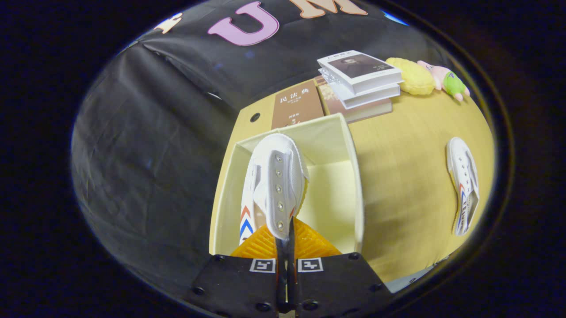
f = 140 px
Question: Are the camera and the point at x=376, y=195 less than 0.1 m apart? Write 1 for yes and 0 for no.
Answer: 0

Question: Are the camera and the point at x=297, y=248 less than 0.04 m apart? Write 1 for yes and 0 for no.
Answer: 0

Question: Are the camera and the point at x=352, y=132 less than 0.46 m apart? Write 1 for yes and 0 for no.
Answer: 1

Question: Are the camera and the point at x=304, y=239 less than 0.064 m apart? Write 1 for yes and 0 for no.
Answer: 0

Question: Are the camera and the point at x=337, y=91 less than 0.7 m apart? Write 1 for yes and 0 for no.
Answer: 1

Question: Are the camera and the point at x=316, y=139 less than 0.1 m apart? Write 1 for yes and 0 for no.
Answer: 0

Question: Checking: how far is the point at x=344, y=154 from the point at x=376, y=195 (m)?
Answer: 0.121 m.

